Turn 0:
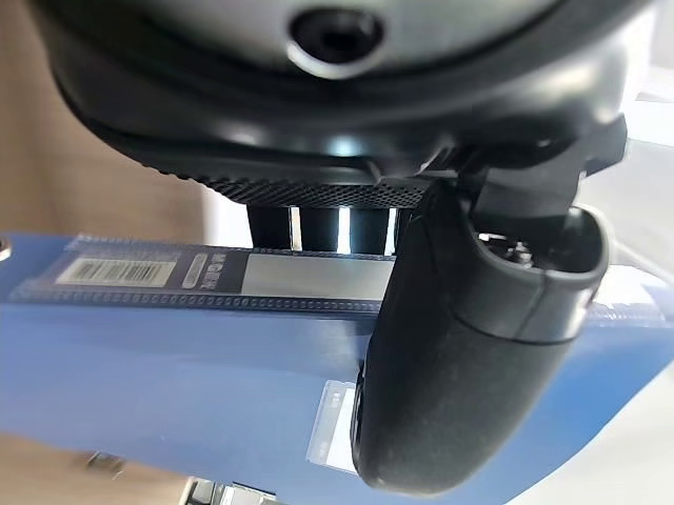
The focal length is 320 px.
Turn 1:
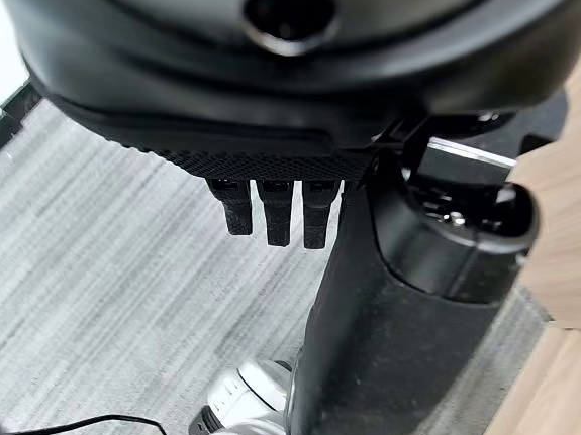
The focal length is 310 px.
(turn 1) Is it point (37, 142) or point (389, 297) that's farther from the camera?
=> Point (37, 142) is further away.
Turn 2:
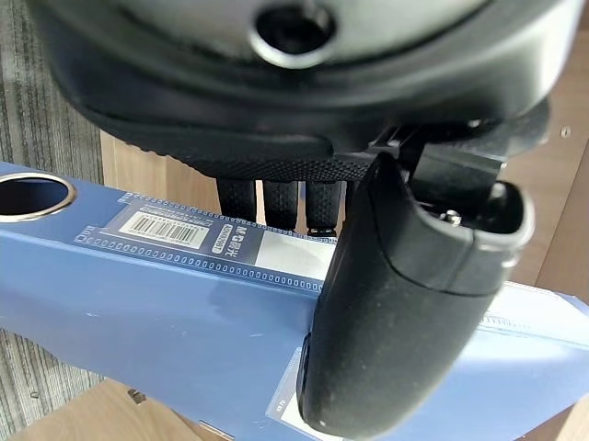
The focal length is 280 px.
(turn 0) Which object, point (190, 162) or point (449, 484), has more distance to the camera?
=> Point (449, 484) lies farther out.
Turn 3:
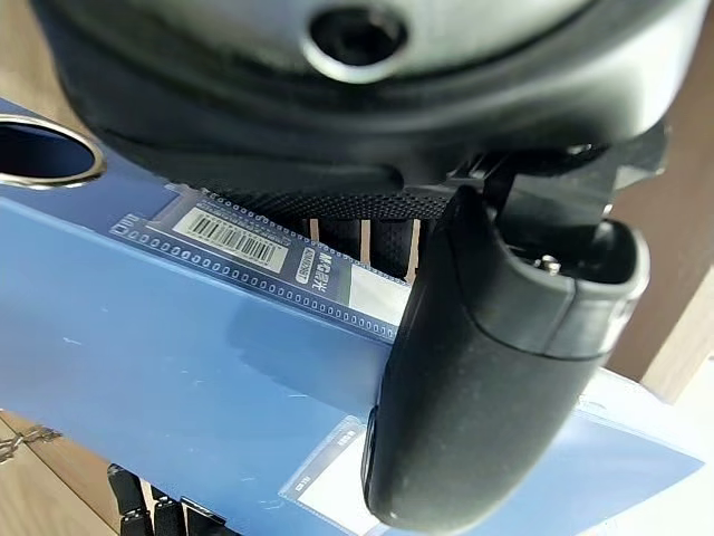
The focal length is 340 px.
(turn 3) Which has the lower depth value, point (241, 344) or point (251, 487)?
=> It looks like point (241, 344) is nearer.
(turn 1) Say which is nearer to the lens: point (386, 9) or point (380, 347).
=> Point (386, 9) sits closer.
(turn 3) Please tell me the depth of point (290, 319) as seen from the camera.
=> About 9.1 centimeters from the camera.
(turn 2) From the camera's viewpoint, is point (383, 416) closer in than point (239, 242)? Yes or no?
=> yes
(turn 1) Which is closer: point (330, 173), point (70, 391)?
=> It's point (330, 173).
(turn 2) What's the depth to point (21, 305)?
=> The camera is 11.8 centimeters from point (21, 305).
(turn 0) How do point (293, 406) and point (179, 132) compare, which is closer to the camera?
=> Closer: point (179, 132)
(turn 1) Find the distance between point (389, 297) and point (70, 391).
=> About 72.9 centimeters, straight-line.
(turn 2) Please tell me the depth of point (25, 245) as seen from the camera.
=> Estimated at 9.7 centimeters.
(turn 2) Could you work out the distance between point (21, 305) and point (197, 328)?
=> Approximately 7.9 centimeters.
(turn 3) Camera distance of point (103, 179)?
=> That's 9.8 centimeters.
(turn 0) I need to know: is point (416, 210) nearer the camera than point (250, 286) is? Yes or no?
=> yes
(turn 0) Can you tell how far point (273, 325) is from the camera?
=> Point (273, 325) sits about 9.3 centimeters away.
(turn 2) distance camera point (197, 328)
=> Depth: 11.0 centimeters.
